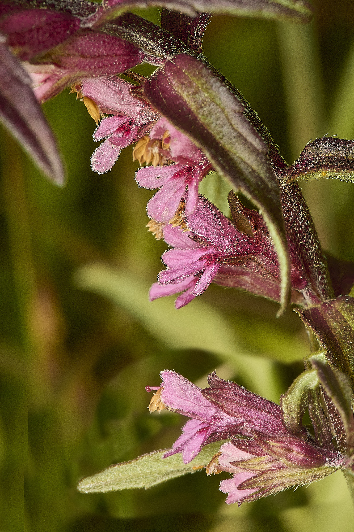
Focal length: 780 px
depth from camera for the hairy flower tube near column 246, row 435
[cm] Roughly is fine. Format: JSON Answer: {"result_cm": 5}
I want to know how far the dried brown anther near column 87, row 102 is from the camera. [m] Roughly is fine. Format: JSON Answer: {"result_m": 0.04}
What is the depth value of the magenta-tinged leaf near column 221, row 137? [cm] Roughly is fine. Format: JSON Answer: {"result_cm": 4}
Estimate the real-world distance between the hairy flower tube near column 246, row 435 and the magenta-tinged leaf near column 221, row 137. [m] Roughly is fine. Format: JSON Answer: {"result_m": 0.02}
